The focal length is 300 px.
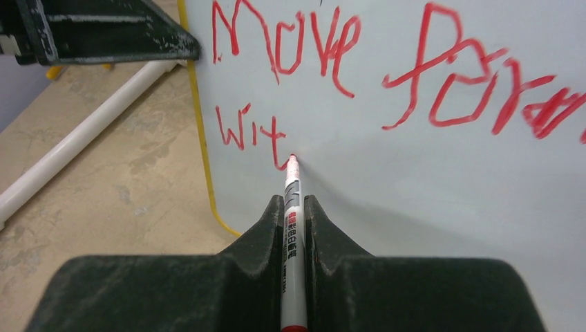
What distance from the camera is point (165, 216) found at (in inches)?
13.94

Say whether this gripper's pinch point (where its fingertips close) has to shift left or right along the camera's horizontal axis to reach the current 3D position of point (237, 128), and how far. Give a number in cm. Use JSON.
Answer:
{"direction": "left", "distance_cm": 4.6}

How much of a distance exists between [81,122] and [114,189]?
0.515 feet

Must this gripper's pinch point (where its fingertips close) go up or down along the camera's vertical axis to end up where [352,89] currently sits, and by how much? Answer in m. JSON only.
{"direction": "up", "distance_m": 0.072}

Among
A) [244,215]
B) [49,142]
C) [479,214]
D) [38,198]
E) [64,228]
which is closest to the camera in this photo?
[479,214]

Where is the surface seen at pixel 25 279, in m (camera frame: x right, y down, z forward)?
(-0.317, 0.127, 0.344)

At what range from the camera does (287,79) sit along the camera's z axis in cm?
18.9

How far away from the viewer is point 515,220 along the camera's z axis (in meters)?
0.161

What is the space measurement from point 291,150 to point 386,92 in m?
0.080

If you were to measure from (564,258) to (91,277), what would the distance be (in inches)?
8.20

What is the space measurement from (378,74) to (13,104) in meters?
0.617

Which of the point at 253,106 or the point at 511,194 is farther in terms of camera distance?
the point at 253,106

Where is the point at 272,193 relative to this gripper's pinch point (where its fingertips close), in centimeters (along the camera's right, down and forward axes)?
(-2.0, -0.7, 10.1)

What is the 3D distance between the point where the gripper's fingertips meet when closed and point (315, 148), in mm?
70

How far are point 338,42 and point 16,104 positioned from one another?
0.598 meters

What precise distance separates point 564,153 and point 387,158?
0.269 feet

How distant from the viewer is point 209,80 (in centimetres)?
22.2

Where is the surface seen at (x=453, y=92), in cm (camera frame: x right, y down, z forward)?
(7.5, -3.8, 14.6)

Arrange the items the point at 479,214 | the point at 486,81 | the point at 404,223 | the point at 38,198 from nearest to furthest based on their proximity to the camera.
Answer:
1. the point at 486,81
2. the point at 479,214
3. the point at 404,223
4. the point at 38,198

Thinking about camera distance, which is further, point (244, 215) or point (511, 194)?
point (244, 215)

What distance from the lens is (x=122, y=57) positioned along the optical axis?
0.190 meters

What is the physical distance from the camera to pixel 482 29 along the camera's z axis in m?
0.128

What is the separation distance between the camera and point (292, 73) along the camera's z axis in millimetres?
185

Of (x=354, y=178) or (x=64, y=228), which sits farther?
(x=64, y=228)

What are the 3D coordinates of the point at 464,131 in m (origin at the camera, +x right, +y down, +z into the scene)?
(0.084, -0.020, 0.152)

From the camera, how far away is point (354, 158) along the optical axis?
0.634 ft

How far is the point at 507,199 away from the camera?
6.19 inches
